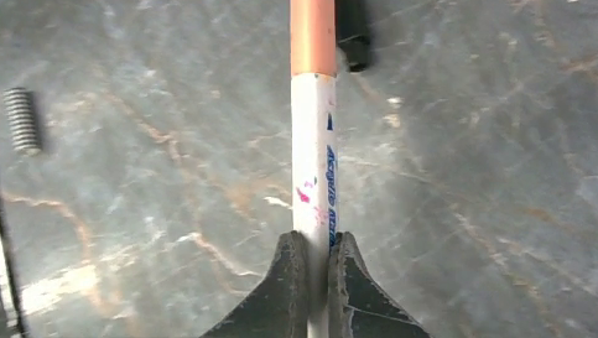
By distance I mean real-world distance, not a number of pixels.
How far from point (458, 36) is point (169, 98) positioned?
13.3 cm

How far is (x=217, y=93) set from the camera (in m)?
0.243

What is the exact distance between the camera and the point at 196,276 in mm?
236

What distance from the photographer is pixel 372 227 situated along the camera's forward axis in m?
0.207

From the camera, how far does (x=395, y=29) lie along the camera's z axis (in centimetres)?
21.3

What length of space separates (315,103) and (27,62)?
0.705 feet

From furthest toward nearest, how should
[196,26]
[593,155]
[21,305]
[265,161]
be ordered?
[21,305] > [196,26] > [265,161] > [593,155]

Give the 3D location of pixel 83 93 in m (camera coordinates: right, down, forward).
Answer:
(-0.108, -0.038, 0.275)

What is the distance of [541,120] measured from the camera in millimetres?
187

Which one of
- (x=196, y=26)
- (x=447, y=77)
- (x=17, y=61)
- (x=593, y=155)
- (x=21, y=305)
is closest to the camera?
(x=593, y=155)

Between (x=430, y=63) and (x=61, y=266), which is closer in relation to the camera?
(x=430, y=63)

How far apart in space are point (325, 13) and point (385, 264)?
0.332 ft

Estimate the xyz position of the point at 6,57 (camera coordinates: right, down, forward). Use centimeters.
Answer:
(-15.8, -6.0, 30.0)

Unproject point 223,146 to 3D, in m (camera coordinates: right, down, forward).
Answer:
(-0.033, -0.010, 0.239)

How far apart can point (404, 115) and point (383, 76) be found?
1.9 cm

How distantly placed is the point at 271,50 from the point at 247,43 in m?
0.013

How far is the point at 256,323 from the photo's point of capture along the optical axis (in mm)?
85

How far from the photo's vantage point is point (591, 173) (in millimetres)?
179

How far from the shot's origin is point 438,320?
193 millimetres

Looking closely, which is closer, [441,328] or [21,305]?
[441,328]

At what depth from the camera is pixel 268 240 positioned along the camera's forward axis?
0.737 feet
